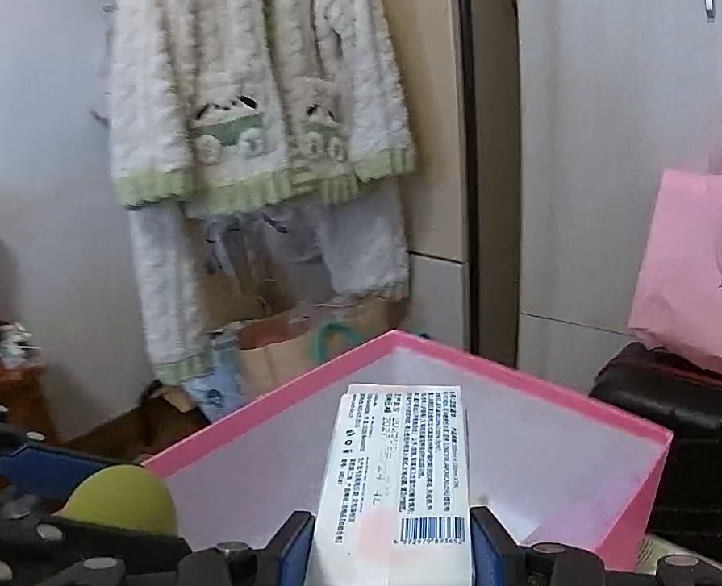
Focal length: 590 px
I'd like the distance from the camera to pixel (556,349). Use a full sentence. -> In camera coordinates, pixel (556,349) has a depth of 1055 millimetres.
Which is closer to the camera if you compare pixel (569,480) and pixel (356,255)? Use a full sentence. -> Checking pixel (569,480) against pixel (356,255), the one with less depth is pixel (569,480).
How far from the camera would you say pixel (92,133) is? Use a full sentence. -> The distance between the lens and pixel (92,133) is 1387 millimetres.
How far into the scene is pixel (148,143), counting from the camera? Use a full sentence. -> The estimated depth of pixel (148,143) from the camera is 864 millimetres.
